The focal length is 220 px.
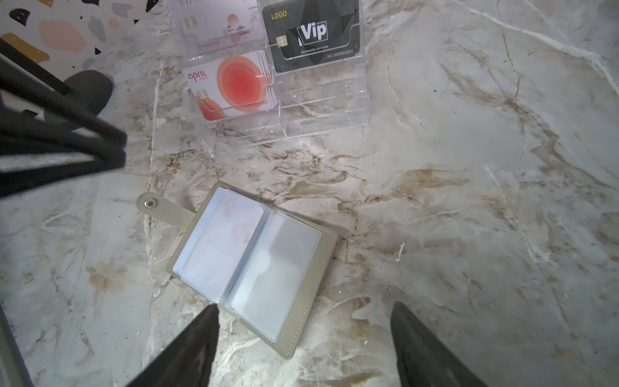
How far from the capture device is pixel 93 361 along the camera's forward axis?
0.701 feet

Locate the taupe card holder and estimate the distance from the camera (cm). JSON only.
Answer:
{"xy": [299, 324], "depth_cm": 18.0}

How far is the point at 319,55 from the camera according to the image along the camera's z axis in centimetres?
23.1

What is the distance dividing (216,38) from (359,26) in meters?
0.152

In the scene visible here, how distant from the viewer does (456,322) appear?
0.561 feet

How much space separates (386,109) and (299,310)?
0.221 metres

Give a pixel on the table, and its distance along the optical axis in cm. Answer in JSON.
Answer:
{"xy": [468, 201], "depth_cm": 20.1}

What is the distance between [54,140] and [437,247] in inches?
11.02

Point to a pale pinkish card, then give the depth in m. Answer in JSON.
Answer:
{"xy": [224, 247], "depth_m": 0.221}

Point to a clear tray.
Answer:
(321,110)

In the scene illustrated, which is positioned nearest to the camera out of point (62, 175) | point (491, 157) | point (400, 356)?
point (400, 356)

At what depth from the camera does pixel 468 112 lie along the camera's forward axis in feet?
0.764

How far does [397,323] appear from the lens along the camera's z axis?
0.089 meters

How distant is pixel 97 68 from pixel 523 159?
2.158 feet

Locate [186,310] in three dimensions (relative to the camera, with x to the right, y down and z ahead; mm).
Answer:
(-118, 110, 217)

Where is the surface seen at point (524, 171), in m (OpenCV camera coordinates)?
(0.204, -0.018, 0.201)

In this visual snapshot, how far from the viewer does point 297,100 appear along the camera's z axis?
0.929 feet

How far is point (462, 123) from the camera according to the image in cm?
23.0

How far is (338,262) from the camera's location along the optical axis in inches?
8.09

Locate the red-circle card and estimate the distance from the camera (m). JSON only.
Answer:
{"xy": [231, 85], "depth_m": 0.240}

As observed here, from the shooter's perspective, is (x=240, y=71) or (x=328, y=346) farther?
(x=240, y=71)

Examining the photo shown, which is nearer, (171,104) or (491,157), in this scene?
(491,157)
